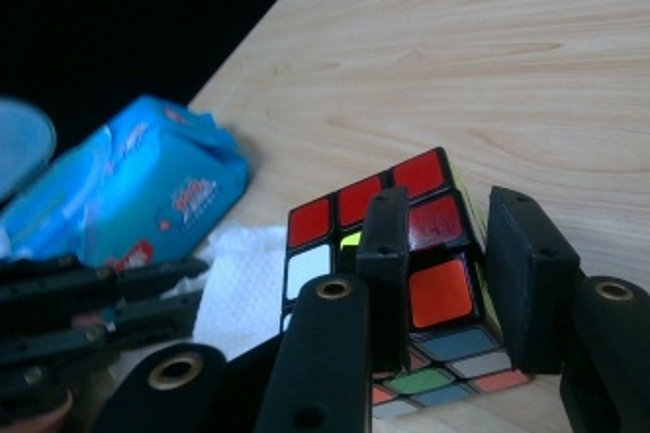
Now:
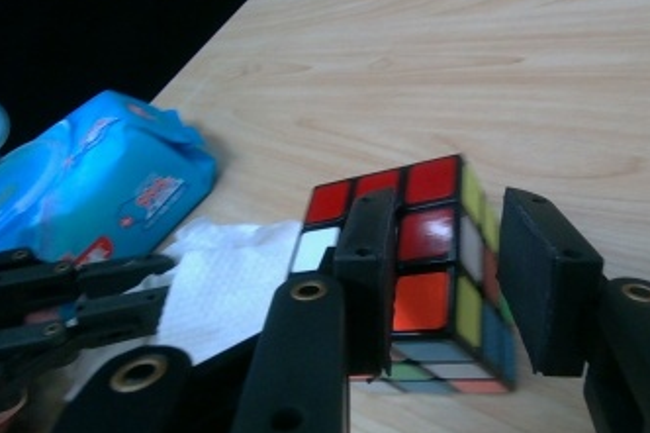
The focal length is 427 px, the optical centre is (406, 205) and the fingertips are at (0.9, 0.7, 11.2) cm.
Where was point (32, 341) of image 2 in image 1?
[75, 346]
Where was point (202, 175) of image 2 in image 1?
[235, 177]
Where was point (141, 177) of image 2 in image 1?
[177, 181]
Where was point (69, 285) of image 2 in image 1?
[110, 289]
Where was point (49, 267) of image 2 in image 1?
[92, 272]
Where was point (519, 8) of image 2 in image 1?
out of view
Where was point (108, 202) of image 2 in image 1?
[147, 207]
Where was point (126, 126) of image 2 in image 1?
[161, 131]
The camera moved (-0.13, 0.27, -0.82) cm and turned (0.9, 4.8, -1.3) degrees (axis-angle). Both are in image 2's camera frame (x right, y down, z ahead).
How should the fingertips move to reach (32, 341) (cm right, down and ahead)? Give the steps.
In image 1: (75, 346)
Lens distortion: small
Corrected for the turn = (75, 346) rotated by (-0.9, -4.8, 1.3) degrees = (8, 356)
Shift in x = 8 − 32 = -24 px
Pixels from centre = 8 − 406 = -398 px
Depth = (focal length × move right − pixels from centre × move ahead) / shift = (427 × (-0.13) − (-398) × (-0.82)) / (-24) = (-55.51 − 326.36) / (-24) = -381.87 / (-24) = 15.9 cm
Right of the camera ≈ -14.1 cm
Down from the camera ≈ 5.1 cm
Offset = (right, down, depth) − fingertips = (-14.1, 5.1, 15.9) − (0.9, 0.7, 11.2) = (-15.0, 4.4, 4.7) cm
Between the fingers? no
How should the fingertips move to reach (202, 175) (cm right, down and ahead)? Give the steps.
In image 1: (235, 177)
Lens distortion: small
Corrected for the turn = (235, 177) rotated by (-0.9, -4.8, 1.3) degrees = (193, 178)
Shift in x = 193 − 202 = -9 px, too small to triangulate
Depth by eye ≈ 28.3 cm
Right of the camera = (x − centre x) × depth / focal length = (202 − 406) × 28.3 / 427 = -13.5 cm
Down from the camera = (y − centre y) × depth / focal length = (175 − 205) × 28.3 / 427 = -2.0 cm
Offset = (right, down, depth) − fingertips = (-13.5, -2.0, 28.3) − (0.9, 0.7, 11.2) = (-14.4, -2.7, 17.1) cm
Between the fingers? no
